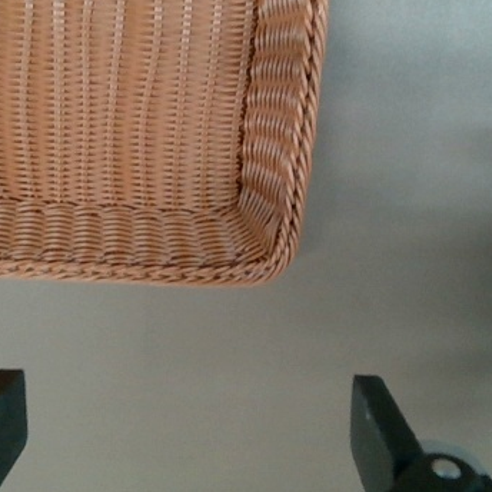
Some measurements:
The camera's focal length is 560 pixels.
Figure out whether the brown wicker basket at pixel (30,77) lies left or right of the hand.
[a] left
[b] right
[a] left
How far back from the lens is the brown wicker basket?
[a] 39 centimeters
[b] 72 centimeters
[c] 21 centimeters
[a] 39 centimeters
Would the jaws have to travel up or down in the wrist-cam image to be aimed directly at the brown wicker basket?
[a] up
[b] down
[a] up
